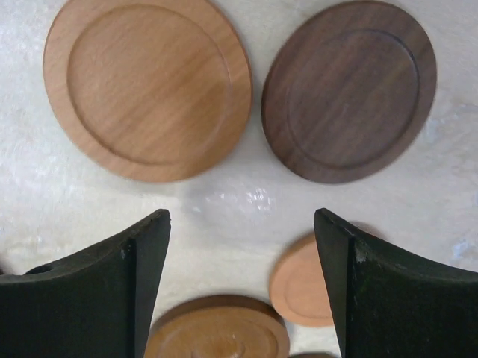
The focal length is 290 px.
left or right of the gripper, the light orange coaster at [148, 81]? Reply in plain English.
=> To grasp the light orange coaster at [148, 81], the jaws have to slide left.
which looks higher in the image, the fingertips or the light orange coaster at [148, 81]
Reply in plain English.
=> In the image, the light orange coaster at [148, 81] appears higher than the fingertips.
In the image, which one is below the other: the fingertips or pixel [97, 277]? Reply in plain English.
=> Pixel [97, 277] appears below the fingertips in the image.
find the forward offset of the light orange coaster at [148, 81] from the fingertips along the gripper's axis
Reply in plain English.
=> In the gripper's forward direction, the gap from the tips to the light orange coaster at [148, 81] measures 3.4 centimeters.
